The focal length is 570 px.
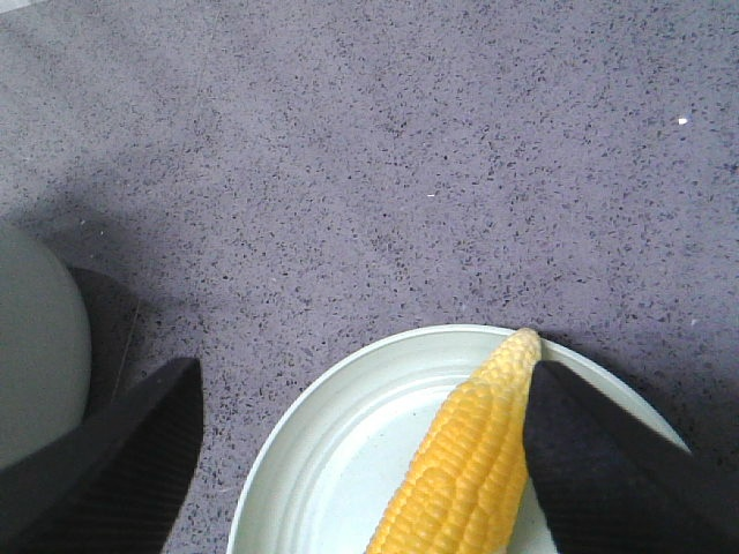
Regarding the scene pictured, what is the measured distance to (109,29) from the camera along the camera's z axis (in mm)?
519

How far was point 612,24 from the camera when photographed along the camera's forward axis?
1.106 feet

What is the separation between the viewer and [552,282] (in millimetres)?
279

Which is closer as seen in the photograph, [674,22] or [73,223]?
[674,22]

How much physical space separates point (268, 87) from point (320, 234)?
5.49 inches

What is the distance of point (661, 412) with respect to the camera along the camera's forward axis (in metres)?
0.237

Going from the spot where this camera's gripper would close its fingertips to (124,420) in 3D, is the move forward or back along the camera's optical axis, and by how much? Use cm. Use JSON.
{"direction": "back", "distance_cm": 3.2}

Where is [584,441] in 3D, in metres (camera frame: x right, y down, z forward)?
(0.035, 0.030, 0.094)

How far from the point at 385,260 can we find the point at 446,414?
0.368 feet

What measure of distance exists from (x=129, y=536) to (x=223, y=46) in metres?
0.431

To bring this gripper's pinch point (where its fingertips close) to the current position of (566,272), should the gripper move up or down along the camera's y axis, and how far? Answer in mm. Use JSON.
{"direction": "up", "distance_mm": 24}

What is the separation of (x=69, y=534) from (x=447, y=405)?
0.178m

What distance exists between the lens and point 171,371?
106 mm

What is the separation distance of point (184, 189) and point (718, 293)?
32.3 centimetres

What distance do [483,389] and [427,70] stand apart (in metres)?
0.226

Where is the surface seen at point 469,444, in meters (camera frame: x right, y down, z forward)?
(0.038, 0.070, 0.217)

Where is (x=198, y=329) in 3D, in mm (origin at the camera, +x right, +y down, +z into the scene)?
(-102, 42, 342)

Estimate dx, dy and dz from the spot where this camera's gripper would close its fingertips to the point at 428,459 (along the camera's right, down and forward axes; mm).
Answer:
(23, 46, 97)

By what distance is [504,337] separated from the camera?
24.7cm

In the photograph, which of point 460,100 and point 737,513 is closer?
point 737,513

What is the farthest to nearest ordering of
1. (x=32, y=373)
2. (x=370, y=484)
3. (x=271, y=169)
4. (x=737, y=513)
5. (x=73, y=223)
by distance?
1. (x=73, y=223)
2. (x=271, y=169)
3. (x=32, y=373)
4. (x=370, y=484)
5. (x=737, y=513)

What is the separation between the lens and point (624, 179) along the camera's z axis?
0.960 ft

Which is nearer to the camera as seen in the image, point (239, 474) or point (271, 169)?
point (239, 474)

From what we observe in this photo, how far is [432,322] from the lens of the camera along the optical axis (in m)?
0.291

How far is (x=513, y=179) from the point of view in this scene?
0.314 m

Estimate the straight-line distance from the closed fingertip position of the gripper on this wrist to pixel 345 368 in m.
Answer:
0.151

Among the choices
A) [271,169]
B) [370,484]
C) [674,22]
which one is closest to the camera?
[370,484]
